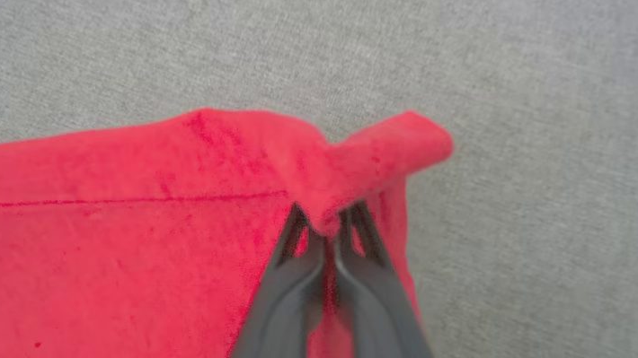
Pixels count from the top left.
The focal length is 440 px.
Question: What's the distance to the spot at pixel [474, 137] from the camera position?
Answer: about 198 mm

Question: I need the actual distance from the spot at pixel [328, 52] to the spot at pixel [64, 56], not the on-screen one.
Answer: about 124 mm

Question: How far is the spot at pixel [514, 215] from me, looking through this camera?
Answer: about 191 mm

